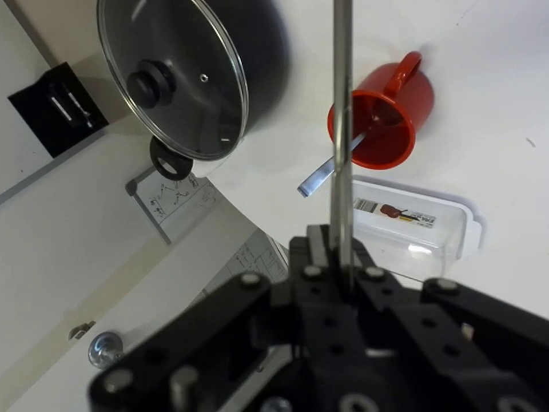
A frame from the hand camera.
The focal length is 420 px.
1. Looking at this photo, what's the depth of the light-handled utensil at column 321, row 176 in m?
0.46 meters
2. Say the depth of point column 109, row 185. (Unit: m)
1.30 meters
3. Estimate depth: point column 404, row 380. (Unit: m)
0.09 meters
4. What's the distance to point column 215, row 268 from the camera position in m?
1.40 meters
